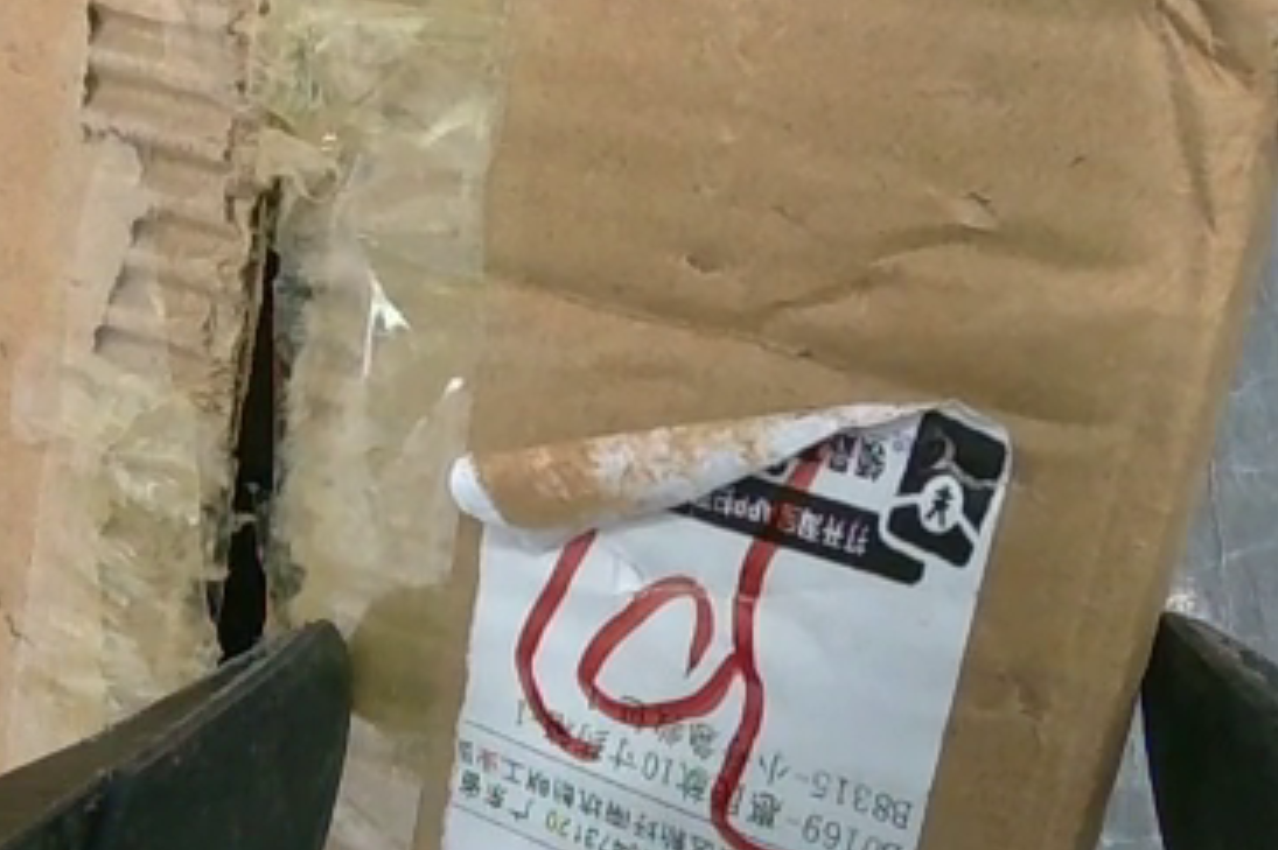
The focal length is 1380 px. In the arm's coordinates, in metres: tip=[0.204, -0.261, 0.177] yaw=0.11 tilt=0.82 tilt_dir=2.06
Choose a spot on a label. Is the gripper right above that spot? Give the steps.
Label: at (712, 683)
Spot straight below the gripper: (744, 649)
Offset right in the image ≈ 0.004 m
Offset up in the image ≈ 0.002 m
Image right, in the arm's axes = (cos(yaw), sin(yaw)) = (cos(0.11), sin(0.11)) = (0.994, 0.110)
Image up, in the arm's axes = (-sin(yaw), cos(yaw)) = (-0.110, 0.994)
Move = offset right · image right + offset up · image up = 0.004 · (0.994, 0.110) + 0.002 · (-0.110, 0.994) = (0.004, 0.002) m
New position = tip + move = (0.204, -0.261) + (0.004, 0.002) = (0.208, -0.259) m
Length of the move = √(0.004² + 0.002²) = 0.004 m
Lined up (within 0.02 m)? 0.004 < 0.02, so yes
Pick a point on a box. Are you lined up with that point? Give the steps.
Box: at (758, 166)
Spot straight below the gripper: (744, 649)
Offset right in the image ≈ 0.009 m
Offset up in the image ≈ 0.049 m
Image right, in the arm's axes = (cos(yaw), sin(yaw)) = (cos(0.11), sin(0.11)) = (0.994, 0.110)
Image up, in the arm's axes = (-sin(yaw), cos(yaw)) = (-0.110, 0.994)
Move = offset right · image right + offset up · image up = 0.009 · (0.994, 0.110) + 0.049 · (-0.110, 0.994) = (0.004, 0.050) m
New position = tip + move = (0.204, -0.261) + (0.004, 0.050) = (0.208, -0.211) m
Length of the move = √(0.004² + 0.050²) = 0.050 m
Lined up (within 0.02 m)? 0.050 ≥ 0.02, so no
